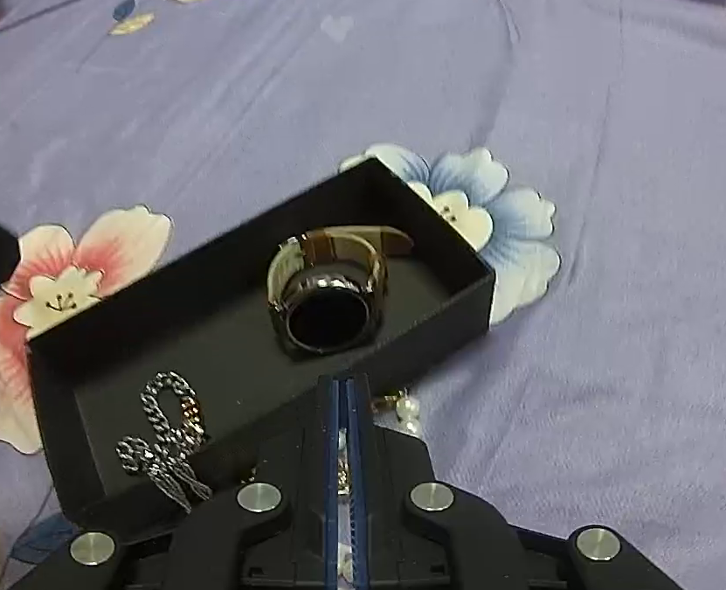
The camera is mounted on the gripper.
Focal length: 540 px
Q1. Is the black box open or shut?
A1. The black box is open.

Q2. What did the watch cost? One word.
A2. Unknown

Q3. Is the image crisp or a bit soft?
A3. The image is a bit soft and grainy.

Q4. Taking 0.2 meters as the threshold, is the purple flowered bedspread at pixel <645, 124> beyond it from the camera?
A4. yep

